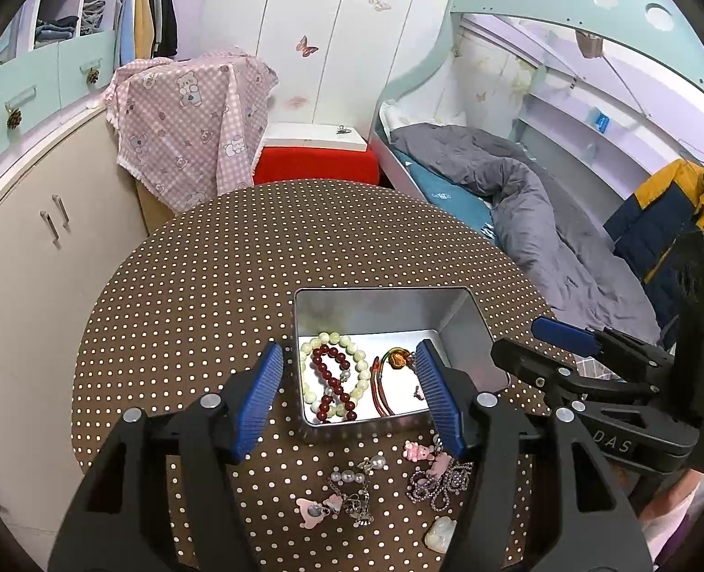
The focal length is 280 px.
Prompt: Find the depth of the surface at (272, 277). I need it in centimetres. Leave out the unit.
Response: 27.6

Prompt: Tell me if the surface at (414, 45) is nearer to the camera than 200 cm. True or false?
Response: true

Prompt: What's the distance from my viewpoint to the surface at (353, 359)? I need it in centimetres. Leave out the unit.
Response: 23.3

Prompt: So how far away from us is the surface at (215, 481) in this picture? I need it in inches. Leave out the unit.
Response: 1.8

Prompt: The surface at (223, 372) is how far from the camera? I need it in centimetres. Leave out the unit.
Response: 20.1

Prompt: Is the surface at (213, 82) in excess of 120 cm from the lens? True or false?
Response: false

